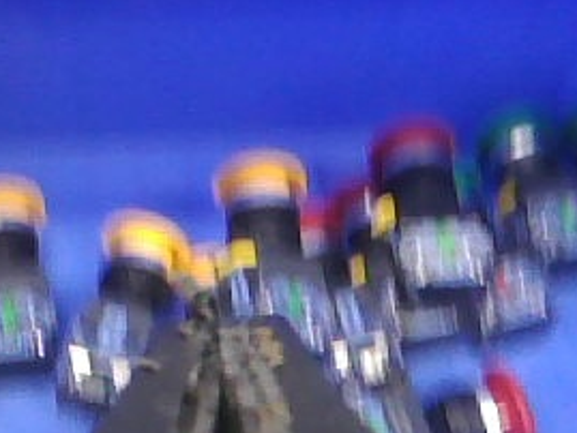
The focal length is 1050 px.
The estimated depth of pixel (x=440, y=386) from the camera is 44.0 cm.
In this image, the depth of pixel (x=348, y=202) is roughly 46.2 cm.
Between pixel (x=249, y=350) and pixel (x=464, y=33), the lens is nearest to pixel (x=249, y=350).
In the depth comparison of pixel (x=314, y=264) and pixel (x=149, y=168), the closer one is pixel (x=314, y=264).
The direct distance between pixel (x=149, y=168) and pixel (x=3, y=50) works out to 9.2 cm.
Relative to the camera, pixel (x=3, y=50) sits at a depth of 43.2 cm.
